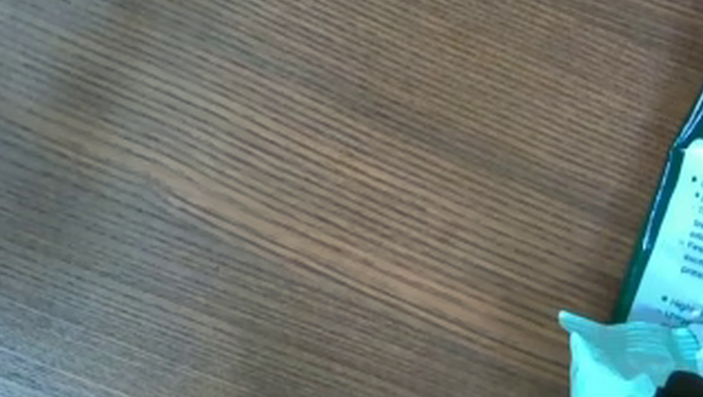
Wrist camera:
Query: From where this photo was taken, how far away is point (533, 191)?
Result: 0.219 m
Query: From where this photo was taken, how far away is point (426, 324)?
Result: 0.220 m
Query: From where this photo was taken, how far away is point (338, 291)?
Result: 0.218 m
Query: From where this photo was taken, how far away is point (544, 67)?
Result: 0.217 m
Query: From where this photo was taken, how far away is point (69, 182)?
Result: 0.211 m
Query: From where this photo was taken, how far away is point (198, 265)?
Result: 0.215 m
